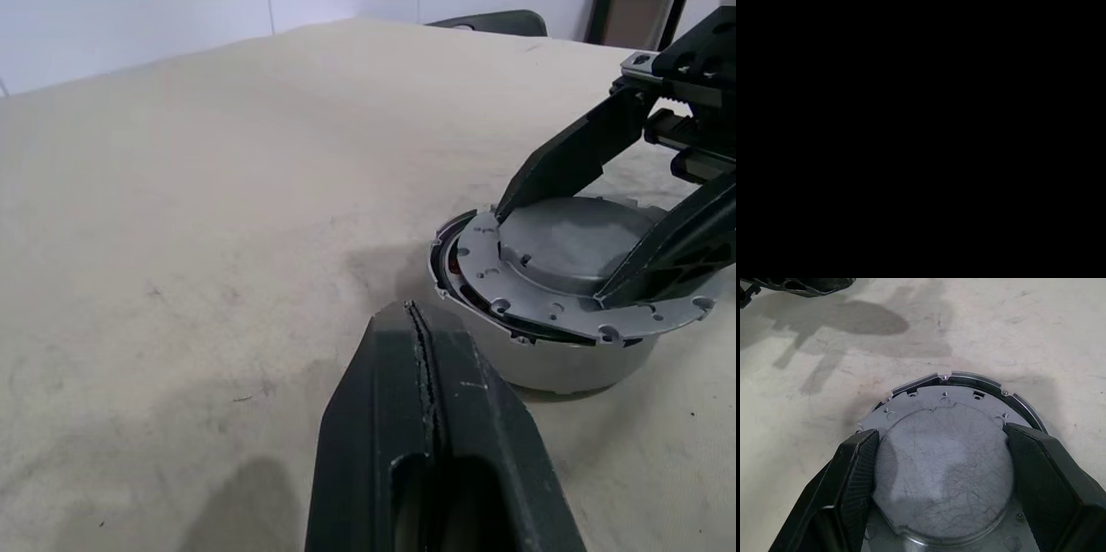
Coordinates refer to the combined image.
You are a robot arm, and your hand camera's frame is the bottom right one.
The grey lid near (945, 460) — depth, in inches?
About 3.6 inches
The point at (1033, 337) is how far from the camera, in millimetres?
About 164 millimetres
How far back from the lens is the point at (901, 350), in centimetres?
About 17.0 centimetres
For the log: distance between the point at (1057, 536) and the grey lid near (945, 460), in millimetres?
About 43 millimetres
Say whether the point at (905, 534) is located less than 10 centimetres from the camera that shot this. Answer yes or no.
Yes
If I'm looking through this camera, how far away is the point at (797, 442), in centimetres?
About 14.0 centimetres
